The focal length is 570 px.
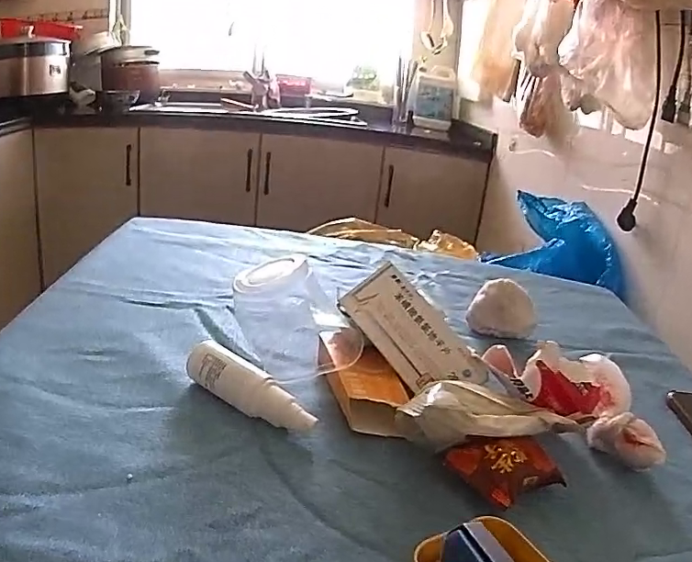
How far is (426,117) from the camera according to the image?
2.11m

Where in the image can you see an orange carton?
(370, 396)

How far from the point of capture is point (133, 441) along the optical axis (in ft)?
1.01

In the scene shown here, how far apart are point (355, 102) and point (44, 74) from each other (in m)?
1.16

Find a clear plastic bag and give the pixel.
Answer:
(282,311)

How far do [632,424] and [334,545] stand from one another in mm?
249

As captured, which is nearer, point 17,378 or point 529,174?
point 17,378

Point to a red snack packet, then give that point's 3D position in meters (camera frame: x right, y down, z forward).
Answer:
(501, 463), at (0.095, 0.101, 0.311)

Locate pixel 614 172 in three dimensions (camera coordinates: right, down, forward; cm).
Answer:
(54.4, -22.7, 102.6)

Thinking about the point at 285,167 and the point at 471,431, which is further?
the point at 285,167

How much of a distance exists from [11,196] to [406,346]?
1.51 metres

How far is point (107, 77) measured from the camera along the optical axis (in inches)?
73.17

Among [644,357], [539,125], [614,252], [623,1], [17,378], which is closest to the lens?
[17,378]

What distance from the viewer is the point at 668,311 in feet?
2.69

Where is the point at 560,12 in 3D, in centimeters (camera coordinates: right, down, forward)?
(48.7, -57.5, 105.6)

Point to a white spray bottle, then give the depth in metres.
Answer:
[247, 387], 0.349 metres

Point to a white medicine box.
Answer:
[410,326]

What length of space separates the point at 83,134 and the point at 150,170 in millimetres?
250

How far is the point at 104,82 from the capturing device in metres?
1.87

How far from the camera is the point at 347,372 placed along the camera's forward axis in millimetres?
381

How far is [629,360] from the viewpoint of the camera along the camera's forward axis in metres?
0.57

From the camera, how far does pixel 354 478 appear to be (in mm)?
317
